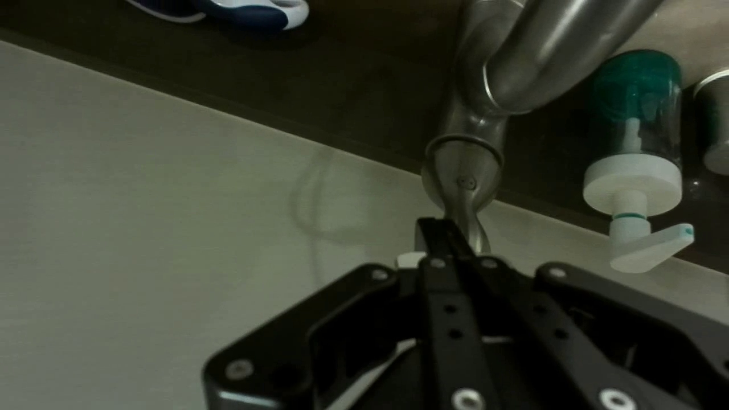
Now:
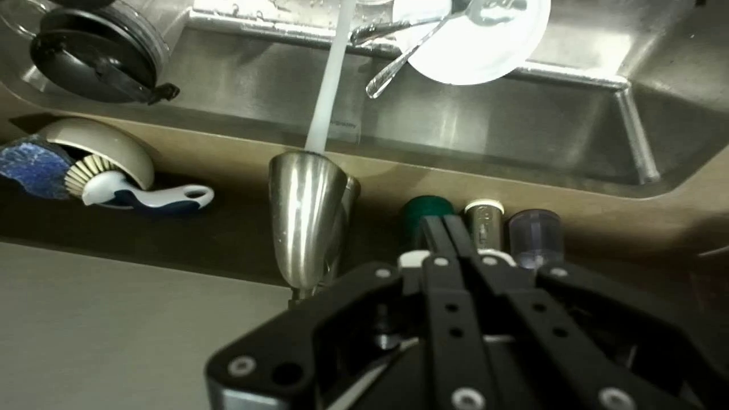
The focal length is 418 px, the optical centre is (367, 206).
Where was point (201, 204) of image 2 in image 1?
[291, 20]
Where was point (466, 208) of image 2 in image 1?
[704, 81]
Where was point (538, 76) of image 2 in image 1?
out of view
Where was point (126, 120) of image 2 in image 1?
out of view
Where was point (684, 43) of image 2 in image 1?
out of view
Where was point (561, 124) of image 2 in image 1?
out of view
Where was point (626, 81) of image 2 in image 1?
out of view
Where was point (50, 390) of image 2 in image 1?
[62, 246]
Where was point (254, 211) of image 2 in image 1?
[358, 54]
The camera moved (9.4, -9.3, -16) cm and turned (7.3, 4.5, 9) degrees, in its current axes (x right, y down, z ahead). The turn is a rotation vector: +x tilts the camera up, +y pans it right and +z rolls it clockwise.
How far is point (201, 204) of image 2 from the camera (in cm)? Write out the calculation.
Match in image 1: (291, 20)
Lens distortion: small
Without the rotation = (291, 20) rotated by (-7.3, -4.5, -9) degrees = (237, 94)
Shift in y = 94 - 204 = -110 px
Pixels from centre = 94 - 206 = -112 px
Depth = (focal length * move down - pixels from centre * move ahead) / shift = (418 * (-9.3) - (-112) * (-16)) / (-110) = (-3887.4 - 1792) / (-110) = -5679.4 / (-110) = 51.6 cm
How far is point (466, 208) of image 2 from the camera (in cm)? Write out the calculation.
Match in image 1: (704, 81)
Lens distortion: small
Without the rotation = (704, 81) rotated by (-7.3, -4.5, -9) degrees = (626, 98)
Shift in x = 626 - 466 = 160 px
Pixels from centre = 626 - 367 = 259 px
Depth = (focal length * move right - pixels from centre * move ahead) / shift = (418 * 9.4 - 259 * (-16)) / 160 = (3929.2 - (-4144)) / 160 = 8073.2 / 160 = 50.5 cm
